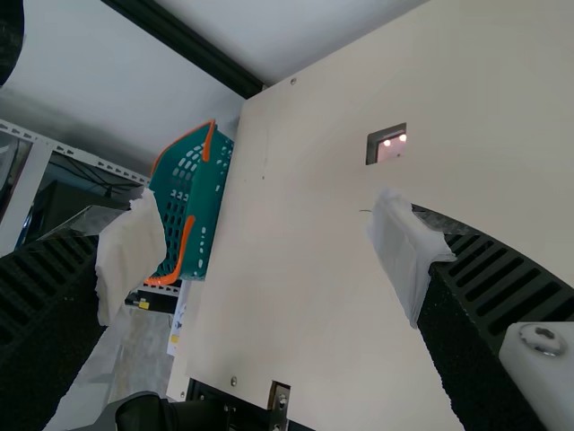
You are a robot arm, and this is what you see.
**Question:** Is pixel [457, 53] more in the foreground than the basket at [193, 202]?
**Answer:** yes

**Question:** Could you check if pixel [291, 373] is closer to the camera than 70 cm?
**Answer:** yes

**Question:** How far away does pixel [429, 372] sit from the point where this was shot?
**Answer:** 35.9 cm

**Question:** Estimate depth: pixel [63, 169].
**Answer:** 118.0 cm

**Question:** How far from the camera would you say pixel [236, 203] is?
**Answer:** 71.0 cm

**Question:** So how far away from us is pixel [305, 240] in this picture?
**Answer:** 54.2 cm

